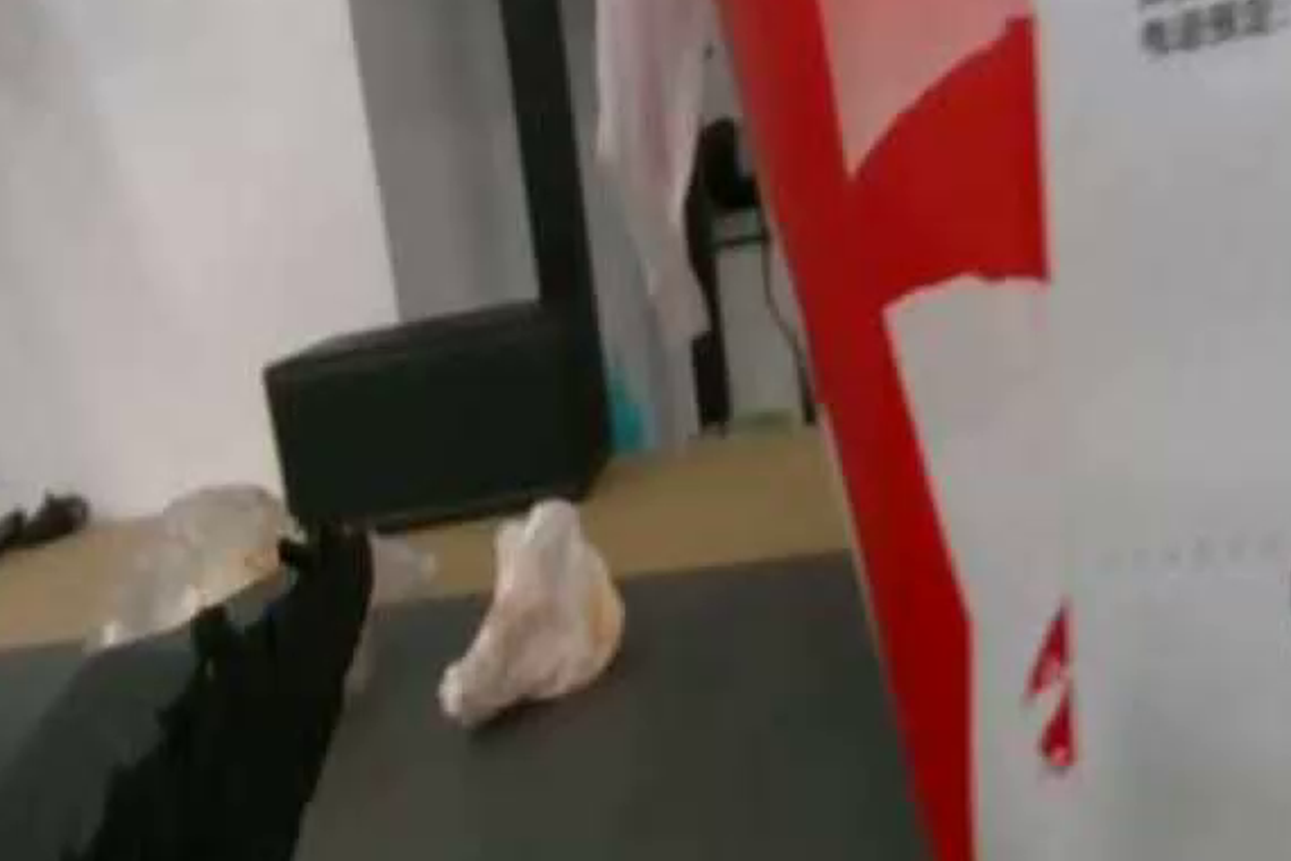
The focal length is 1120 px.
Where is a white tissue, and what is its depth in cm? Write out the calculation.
Location: (549, 637)
Opposite edges: (491, 605), (614, 651)
Size in pixels = √((614 - 491)² + (651 - 605)²) = 131 px
Physical size ≈ 5.2 cm
Depth = focal length · physical size / size in pixels = 1120 · 5.2 / 131 = 44.5 cm
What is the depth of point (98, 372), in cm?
92.8
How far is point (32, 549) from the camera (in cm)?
87.8
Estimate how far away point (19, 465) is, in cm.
96.8
